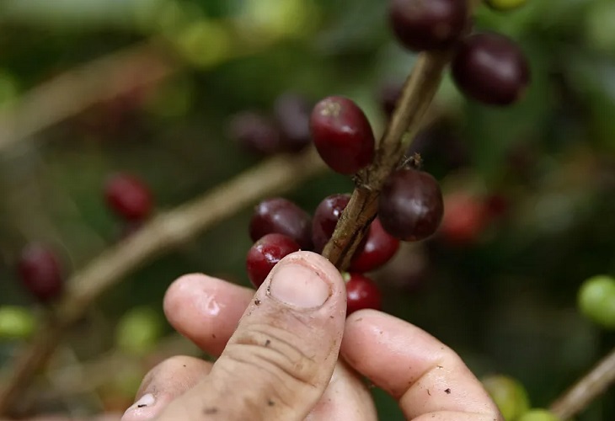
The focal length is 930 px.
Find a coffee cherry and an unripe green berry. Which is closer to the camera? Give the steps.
Coffee cherry: pixel (490, 69), depth ≈ 18.2 cm
Unripe green berry: pixel (138, 331), depth ≈ 28.8 cm
Compare the depths: 18.2 < 28.8
Closer: coffee cherry
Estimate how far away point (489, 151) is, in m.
0.26
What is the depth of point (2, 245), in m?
0.40
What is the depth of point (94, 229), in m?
0.40
